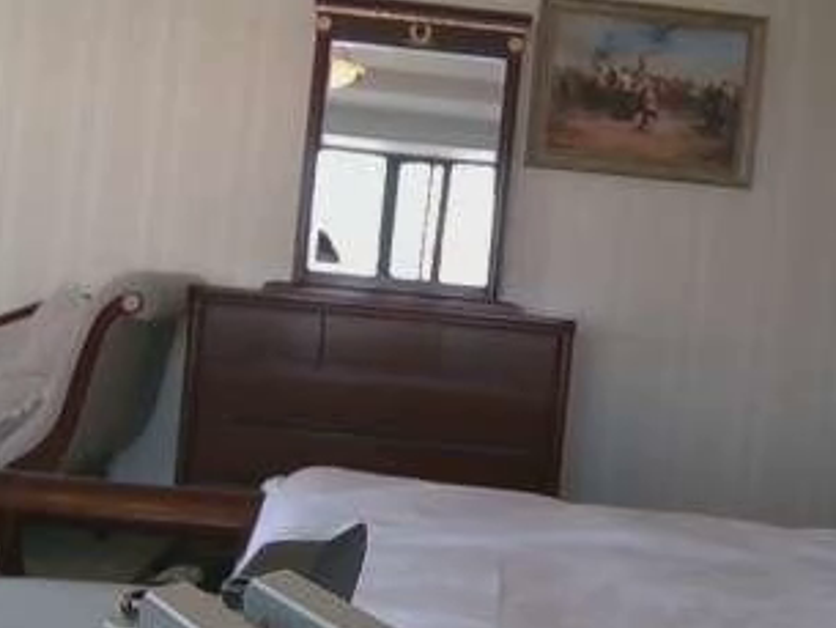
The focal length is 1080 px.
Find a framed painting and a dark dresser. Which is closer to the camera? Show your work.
Framed painting: pixel (645, 89), depth ≈ 380.0 cm
Dark dresser: pixel (305, 377), depth ≈ 325.0 cm
Comparison: 325.0 < 380.0
Answer: dark dresser
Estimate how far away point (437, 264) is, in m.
3.727
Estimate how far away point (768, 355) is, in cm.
385.6
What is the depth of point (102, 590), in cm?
164.6
